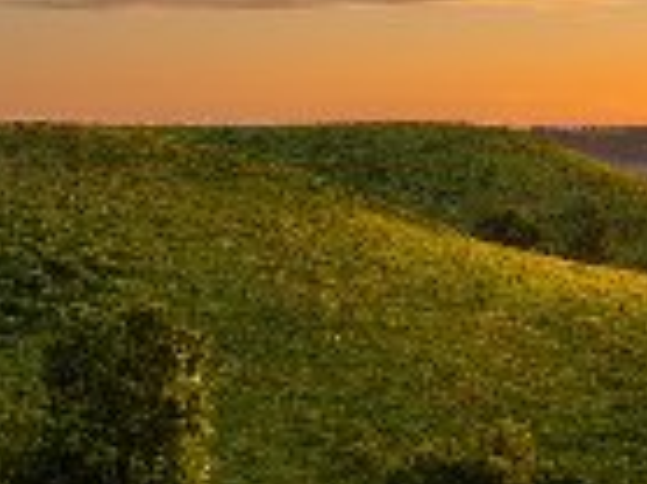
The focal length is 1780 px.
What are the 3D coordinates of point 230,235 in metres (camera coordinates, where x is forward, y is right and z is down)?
(79.57, -3.85, -0.29)

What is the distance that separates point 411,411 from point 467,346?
28.1 ft

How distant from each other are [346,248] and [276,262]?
5.68m

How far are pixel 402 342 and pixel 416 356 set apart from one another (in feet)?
5.61

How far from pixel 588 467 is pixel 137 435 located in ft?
52.3

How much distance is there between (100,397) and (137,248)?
34718 mm

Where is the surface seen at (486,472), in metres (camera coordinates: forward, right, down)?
(40.85, 3.72, 5.28)

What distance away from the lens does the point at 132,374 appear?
1557 inches

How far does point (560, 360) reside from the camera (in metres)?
62.2

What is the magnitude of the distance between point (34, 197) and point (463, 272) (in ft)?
61.5

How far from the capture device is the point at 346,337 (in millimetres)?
63561

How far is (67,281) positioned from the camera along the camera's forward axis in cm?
6774

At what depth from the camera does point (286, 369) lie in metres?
59.2

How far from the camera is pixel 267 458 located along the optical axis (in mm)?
50277

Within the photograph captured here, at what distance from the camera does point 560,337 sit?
6561 centimetres

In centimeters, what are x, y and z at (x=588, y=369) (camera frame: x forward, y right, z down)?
(6109, 910, 442)

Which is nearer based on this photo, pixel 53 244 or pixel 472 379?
pixel 472 379

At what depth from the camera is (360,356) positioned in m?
61.4

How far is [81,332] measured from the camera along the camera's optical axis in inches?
1595
